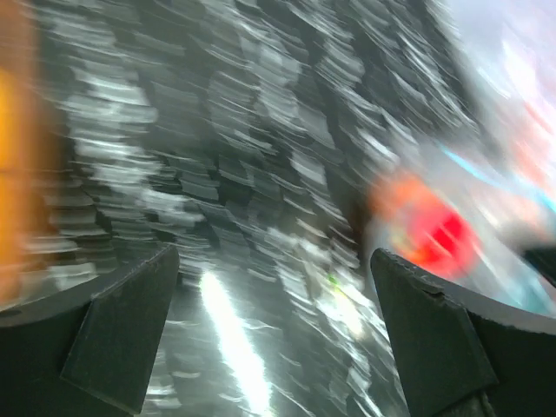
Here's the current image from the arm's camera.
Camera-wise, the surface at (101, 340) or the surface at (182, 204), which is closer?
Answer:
The surface at (101, 340).
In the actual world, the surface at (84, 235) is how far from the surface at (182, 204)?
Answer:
About 10.7 cm.
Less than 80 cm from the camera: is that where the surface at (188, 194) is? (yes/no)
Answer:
Yes.
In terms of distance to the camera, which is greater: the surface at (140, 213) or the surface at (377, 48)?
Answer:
The surface at (377, 48).
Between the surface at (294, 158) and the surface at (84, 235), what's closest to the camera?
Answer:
The surface at (84, 235).
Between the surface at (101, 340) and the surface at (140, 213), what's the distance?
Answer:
About 31.4 cm.
